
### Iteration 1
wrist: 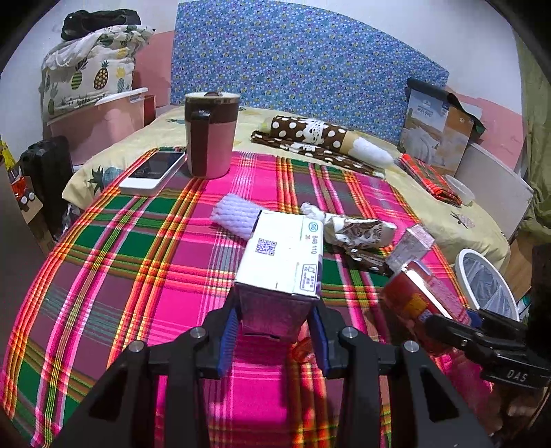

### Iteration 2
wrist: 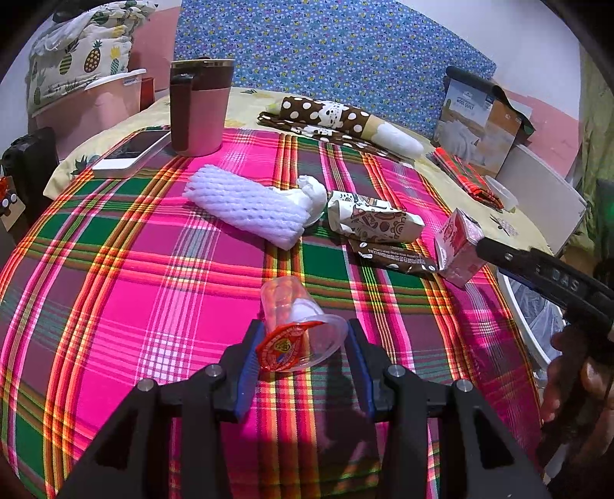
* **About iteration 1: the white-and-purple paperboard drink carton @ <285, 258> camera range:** 9.4 cm
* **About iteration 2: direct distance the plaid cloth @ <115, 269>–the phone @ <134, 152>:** 19.8 cm
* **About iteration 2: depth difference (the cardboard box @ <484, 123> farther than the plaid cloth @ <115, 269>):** 60.9 cm
